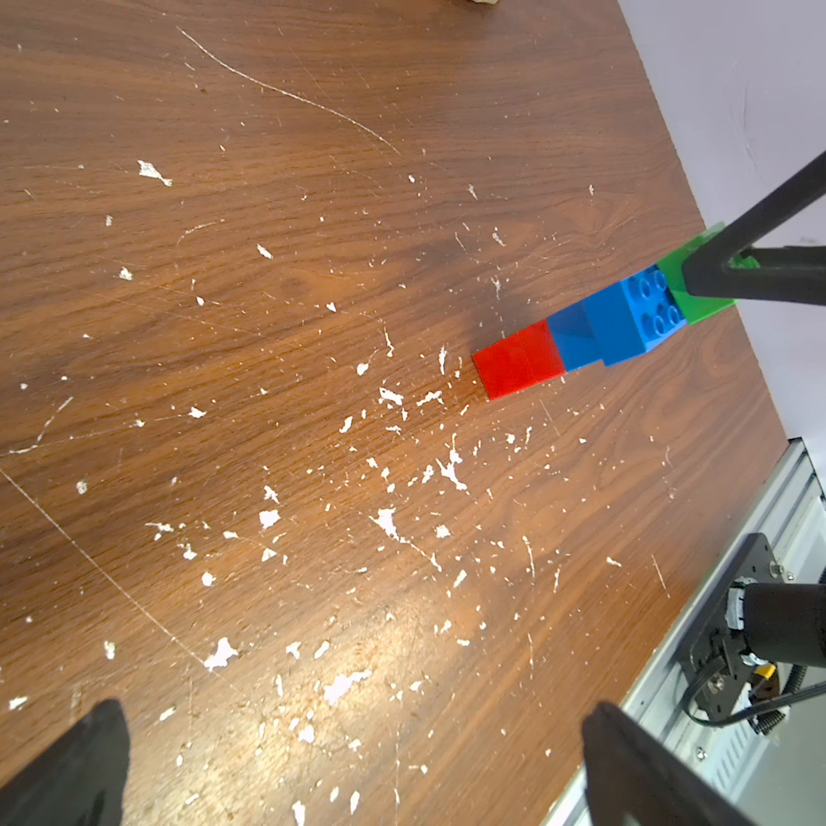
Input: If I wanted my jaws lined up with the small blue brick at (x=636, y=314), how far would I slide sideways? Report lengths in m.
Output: right 0.129 metres
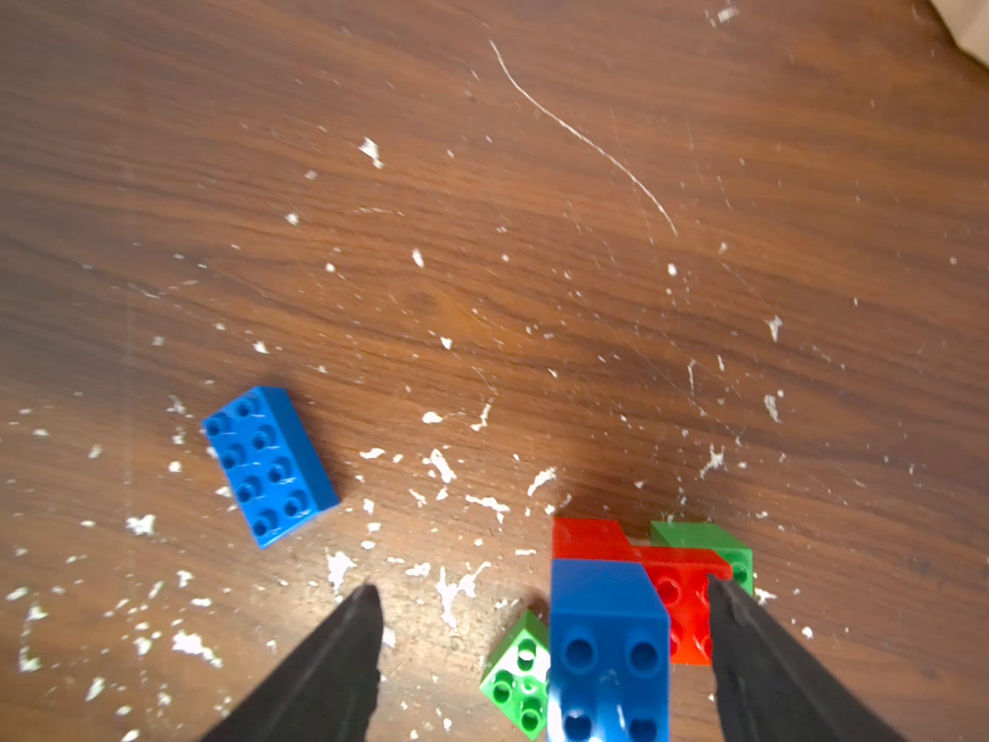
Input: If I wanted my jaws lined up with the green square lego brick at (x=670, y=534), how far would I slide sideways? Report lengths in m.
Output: right 0.060 metres
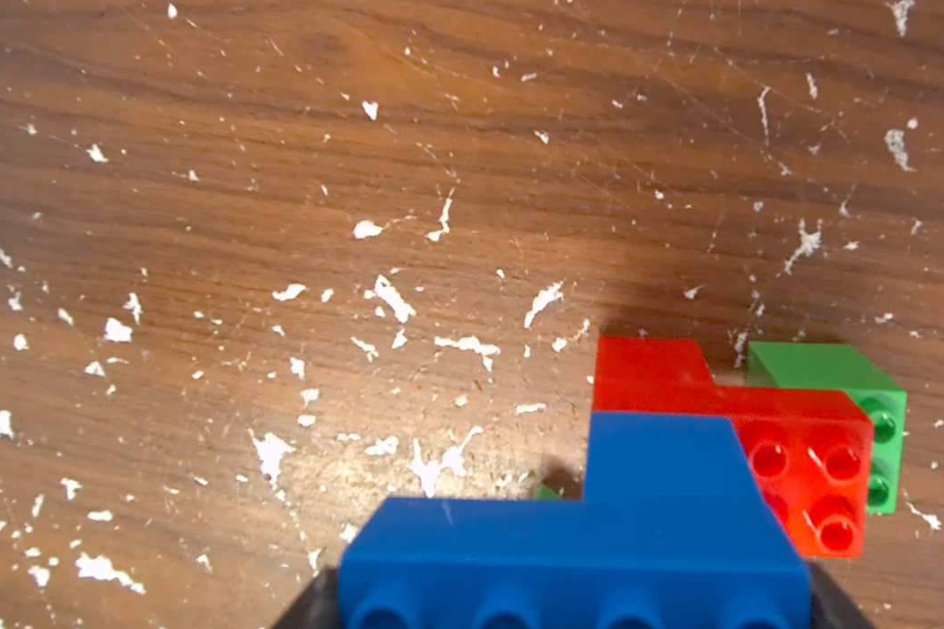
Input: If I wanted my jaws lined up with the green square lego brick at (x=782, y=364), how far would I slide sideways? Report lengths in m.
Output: right 0.066 metres
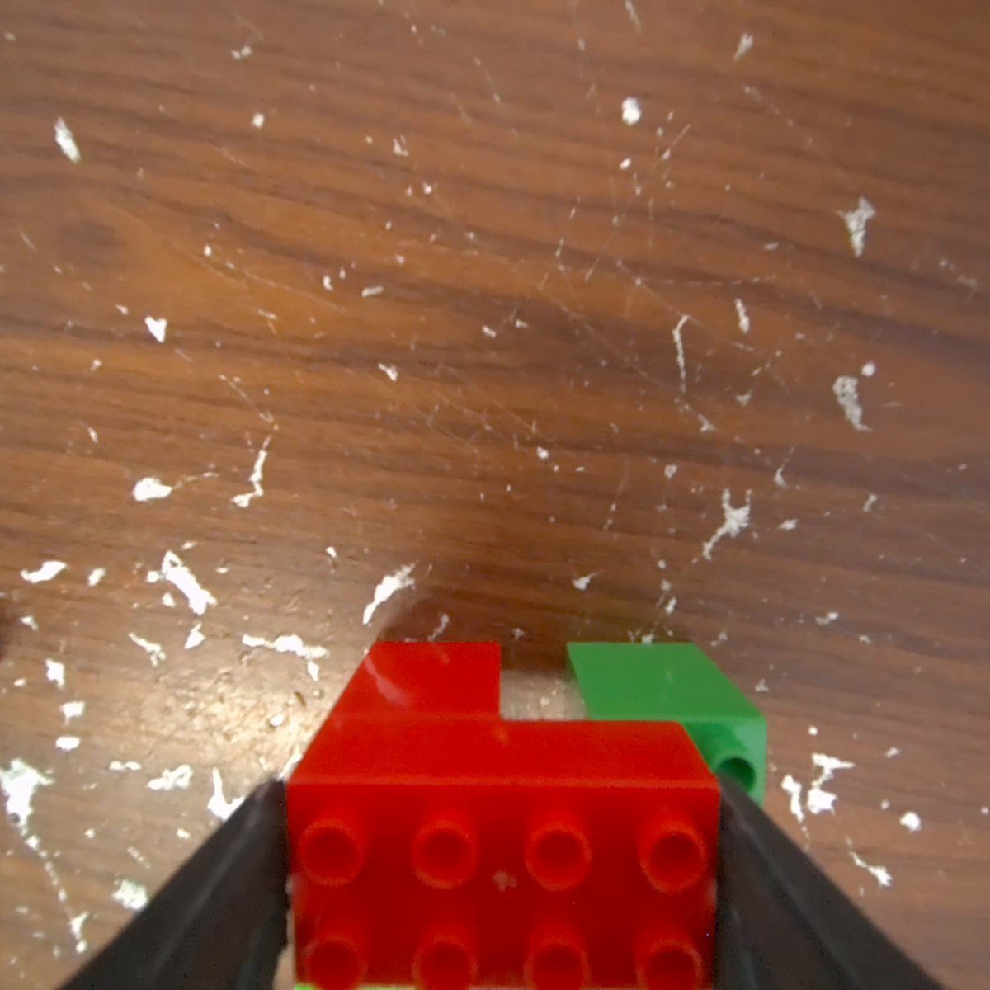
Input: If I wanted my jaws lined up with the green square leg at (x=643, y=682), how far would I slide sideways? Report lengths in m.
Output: right 0.034 metres
